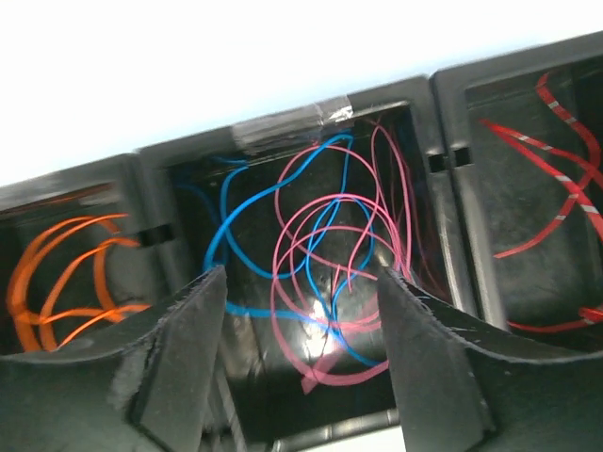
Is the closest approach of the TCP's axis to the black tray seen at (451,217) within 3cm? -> No
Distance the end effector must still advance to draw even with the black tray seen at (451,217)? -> ~0.016m
